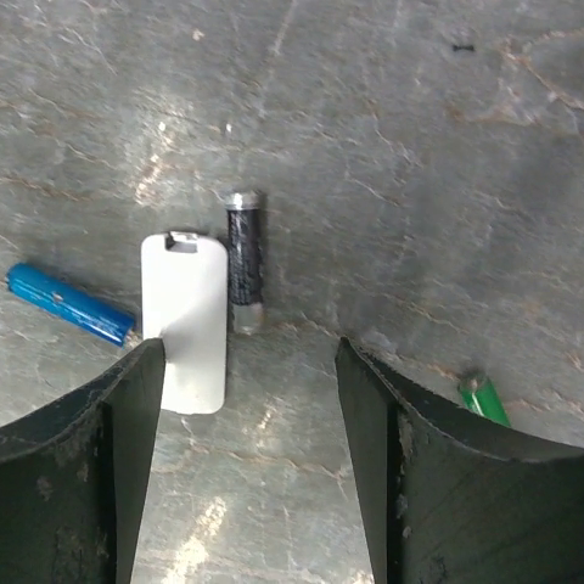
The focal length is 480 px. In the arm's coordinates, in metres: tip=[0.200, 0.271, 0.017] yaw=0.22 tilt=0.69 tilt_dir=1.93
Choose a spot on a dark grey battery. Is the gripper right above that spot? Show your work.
Dark grey battery: pixel (242, 206)
Spot straight below the gripper: (250, 344)
Offset right in the picture ≈ -0.001 m
Offset up in the picture ≈ 0.044 m
Picture right, in the arm's axes = (cos(yaw), sin(yaw)) = (cos(0.22), sin(0.22)) = (0.976, 0.218)
Picture up, in the arm's axes = (-sin(yaw), cos(yaw)) = (-0.218, 0.976)
Move = offset right · picture right + offset up · picture up = -0.001 · (0.976, 0.218) + 0.044 · (-0.218, 0.976) = (-0.011, 0.043) m
New position = tip + move = (0.200, 0.271) + (-0.011, 0.043) = (0.189, 0.314) m
Length of the move = √((-0.011)² + 0.043²) = 0.044 m
Lined up (within 0.02 m)? 0.044 ≥ 0.02, so no
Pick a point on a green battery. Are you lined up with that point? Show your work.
Green battery: pixel (478, 392)
Spot straight below the gripper: (250, 344)
Offset right in the picture ≈ 0.073 m
Offset up in the picture ≈ -0.013 m
Picture right, in the arm's axes = (cos(yaw), sin(yaw)) = (cos(0.22), sin(0.22)) = (0.976, 0.218)
Picture up, in the arm's axes = (-sin(yaw), cos(yaw)) = (-0.218, 0.976)
Move = offset right · picture right + offset up · picture up = 0.073 · (0.976, 0.218) + (-0.013) · (-0.218, 0.976) = (0.074, 0.003) m
New position = tip + move = (0.200, 0.271) + (0.074, 0.003) = (0.274, 0.274) m
Length of the move = √(0.074² + 0.003²) = 0.074 m
Lined up (within 0.02 m)? 0.074 ≥ 0.02, so no
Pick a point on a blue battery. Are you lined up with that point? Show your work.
Blue battery: pixel (32, 285)
Spot straight below the gripper: (250, 344)
Offset right in the picture ≈ -0.067 m
Offset up in the picture ≈ 0.020 m
Picture right, in the arm's axes = (cos(yaw), sin(yaw)) = (cos(0.22), sin(0.22)) = (0.976, 0.218)
Picture up, in the arm's axes = (-sin(yaw), cos(yaw)) = (-0.218, 0.976)
Move = offset right · picture right + offset up · picture up = -0.067 · (0.976, 0.218) + 0.020 · (-0.218, 0.976) = (-0.070, 0.005) m
New position = tip + move = (0.200, 0.271) + (-0.070, 0.005) = (0.130, 0.276) m
Length of the move = √((-0.070)² + 0.005²) = 0.070 m
Lined up (within 0.02 m)? 0.070 ≥ 0.02, so no
